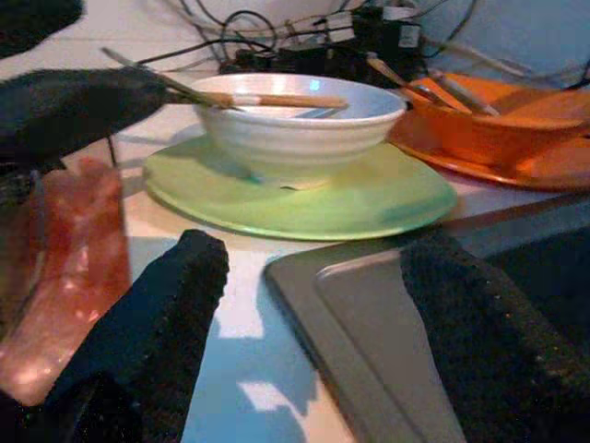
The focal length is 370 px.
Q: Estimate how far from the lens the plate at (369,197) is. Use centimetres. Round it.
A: 26
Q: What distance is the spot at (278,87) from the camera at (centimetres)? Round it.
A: 33
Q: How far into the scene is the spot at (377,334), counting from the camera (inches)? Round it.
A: 6
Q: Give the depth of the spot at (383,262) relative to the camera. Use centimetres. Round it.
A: 21
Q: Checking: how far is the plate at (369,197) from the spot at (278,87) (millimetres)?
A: 141
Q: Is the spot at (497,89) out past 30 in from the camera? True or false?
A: false
